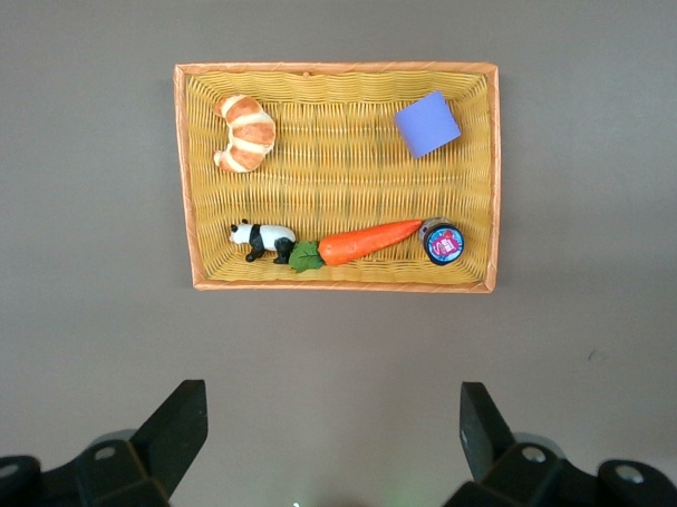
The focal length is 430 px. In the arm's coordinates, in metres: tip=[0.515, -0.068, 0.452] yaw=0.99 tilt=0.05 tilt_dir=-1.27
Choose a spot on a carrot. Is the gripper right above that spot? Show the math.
Carrot: at (342, 247)
Spot straight below the gripper: (362, 250)
Gap right in the picture ~ -0.027 m
Gap up in the picture ~ 0.005 m
Picture right, in the arm's axes = (cos(yaw), sin(yaw)) = (cos(0.99), sin(0.99)) = (0.549, 0.836)
Picture up, in the arm's axes = (-sin(yaw), cos(yaw)) = (-0.836, 0.549)
Move = gap right * picture right + gap up * picture up = -0.027 * (0.549, 0.836) + 0.005 * (-0.836, 0.549) = (-0.019, -0.020) m
New position = tip + move = (0.515, -0.068) + (-0.019, -0.020) = (0.496, -0.088) m
Length of the move = sqrt((-0.019)**2 + (-0.020)**2) = 0.028 m
Lined up (within 0.02 m)? 0.028 >= 0.02, so no
